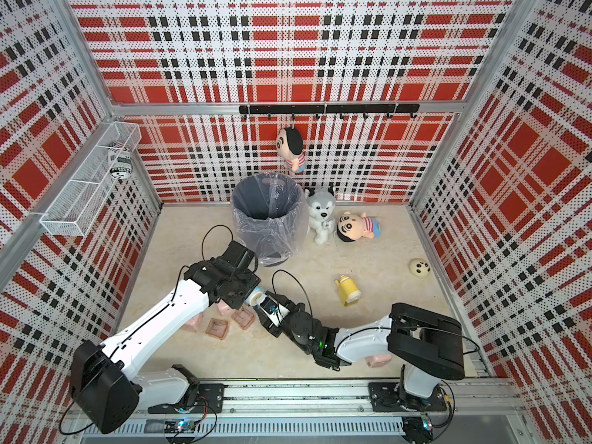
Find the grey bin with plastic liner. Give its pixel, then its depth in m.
(270, 210), 0.990 m
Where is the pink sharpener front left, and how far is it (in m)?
(193, 324), 0.824 m
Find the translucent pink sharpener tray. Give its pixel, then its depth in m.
(218, 329), 0.879 m
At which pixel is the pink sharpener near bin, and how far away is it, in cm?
(226, 310), 86.1 cm
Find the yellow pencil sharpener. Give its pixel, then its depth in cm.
(349, 292), 88.5 cm
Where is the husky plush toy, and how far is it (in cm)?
(321, 202), 97.0 cm
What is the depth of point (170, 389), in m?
0.59
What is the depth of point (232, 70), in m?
0.84
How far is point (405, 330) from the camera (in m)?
0.51
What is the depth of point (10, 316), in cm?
58.1
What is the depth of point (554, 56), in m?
0.65
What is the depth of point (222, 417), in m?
0.73
